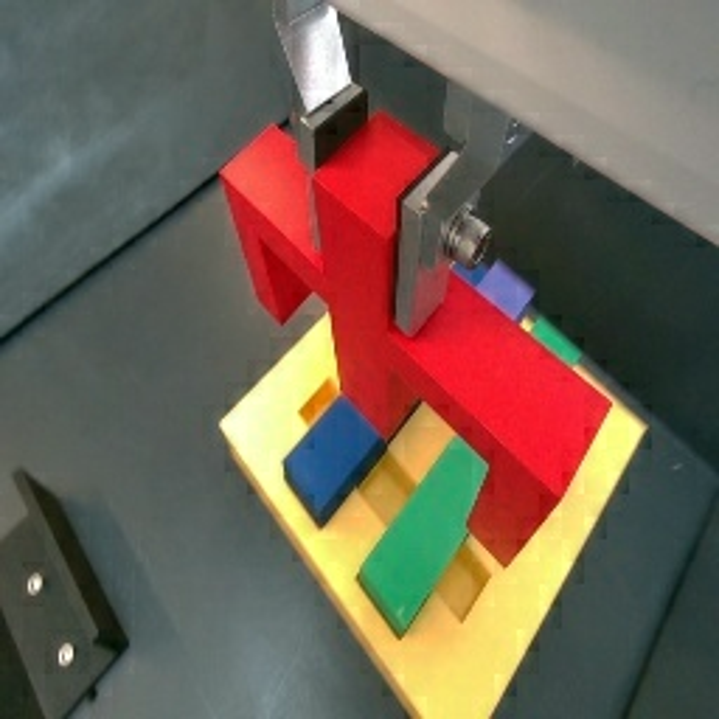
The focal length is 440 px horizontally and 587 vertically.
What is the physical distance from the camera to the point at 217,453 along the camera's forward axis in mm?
379

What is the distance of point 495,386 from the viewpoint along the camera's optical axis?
13.9cm

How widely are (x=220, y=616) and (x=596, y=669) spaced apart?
0.913 feet

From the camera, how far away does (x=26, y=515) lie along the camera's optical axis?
0.348 m

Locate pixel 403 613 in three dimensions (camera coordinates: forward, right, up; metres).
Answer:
(0.254, 0.030, -0.112)

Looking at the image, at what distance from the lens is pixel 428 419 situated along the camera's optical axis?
1.097 feet

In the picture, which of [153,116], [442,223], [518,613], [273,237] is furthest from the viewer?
[153,116]

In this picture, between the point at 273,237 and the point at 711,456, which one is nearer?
the point at 273,237

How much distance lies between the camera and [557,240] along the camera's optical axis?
0.402 m

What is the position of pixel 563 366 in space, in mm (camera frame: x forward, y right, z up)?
(143, 69, -2)

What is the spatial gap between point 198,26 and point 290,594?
46.8cm

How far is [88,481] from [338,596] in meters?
0.233

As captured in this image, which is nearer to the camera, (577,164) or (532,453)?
(532,453)

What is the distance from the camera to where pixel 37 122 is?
16.77 inches

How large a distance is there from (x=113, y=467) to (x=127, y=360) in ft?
0.266

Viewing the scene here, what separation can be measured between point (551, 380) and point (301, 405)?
225mm

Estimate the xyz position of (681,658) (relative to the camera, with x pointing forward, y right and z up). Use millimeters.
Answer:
(301, 228, -156)

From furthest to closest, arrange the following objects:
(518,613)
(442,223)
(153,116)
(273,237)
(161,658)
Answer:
(153,116) > (161,658) > (518,613) > (273,237) > (442,223)

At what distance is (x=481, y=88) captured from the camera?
0.248 feet

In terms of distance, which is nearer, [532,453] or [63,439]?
[532,453]

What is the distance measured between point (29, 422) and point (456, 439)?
0.371 m

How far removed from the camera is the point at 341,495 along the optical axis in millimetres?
296

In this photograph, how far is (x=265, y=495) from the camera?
320 millimetres
